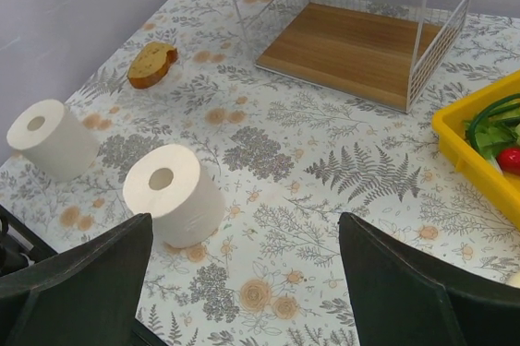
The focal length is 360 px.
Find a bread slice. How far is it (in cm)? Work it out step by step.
Position in the image: (150, 65)
Opposite edges: (134, 87), (167, 44)
Span in pixels = sqrt((167 - 134)**2 + (87 - 44)**2) = 54 px
Actual span ~ 11.6 cm
Distance from the camera = focal length * actual span / span in pixels = 360 * 11.6 / 54 = 77.3 cm
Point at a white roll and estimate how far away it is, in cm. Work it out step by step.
Position in the image: (51, 138)
Opposite edges: (21, 113), (89, 165)
Span in pixels = sqrt((89 - 21)**2 + (165 - 113)**2) = 86 px
Actual span ~ 14.3 cm
Distance from the camera = focal length * actual span / span in pixels = 360 * 14.3 / 86 = 59.9 cm
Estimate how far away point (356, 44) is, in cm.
63.2
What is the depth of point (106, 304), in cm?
10.1
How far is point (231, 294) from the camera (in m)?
0.465
